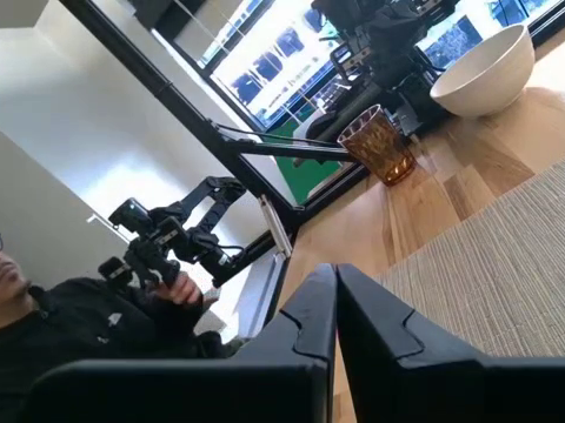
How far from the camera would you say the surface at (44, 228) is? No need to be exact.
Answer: 254 centimetres or so.
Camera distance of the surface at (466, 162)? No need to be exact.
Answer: 50 centimetres.
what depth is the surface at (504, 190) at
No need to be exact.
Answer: 39 centimetres or so.
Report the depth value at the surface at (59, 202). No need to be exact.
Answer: Its depth is about 250 centimetres.
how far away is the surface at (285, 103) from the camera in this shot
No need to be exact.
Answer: The surface at (285, 103) sits about 334 centimetres away.
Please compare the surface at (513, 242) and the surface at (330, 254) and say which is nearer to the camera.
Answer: The surface at (513, 242), by the look of it.
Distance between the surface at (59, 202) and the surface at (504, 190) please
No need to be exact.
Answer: My estimate is 267 centimetres.
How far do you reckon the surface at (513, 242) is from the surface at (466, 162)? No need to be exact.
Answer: The distance is about 22 centimetres.
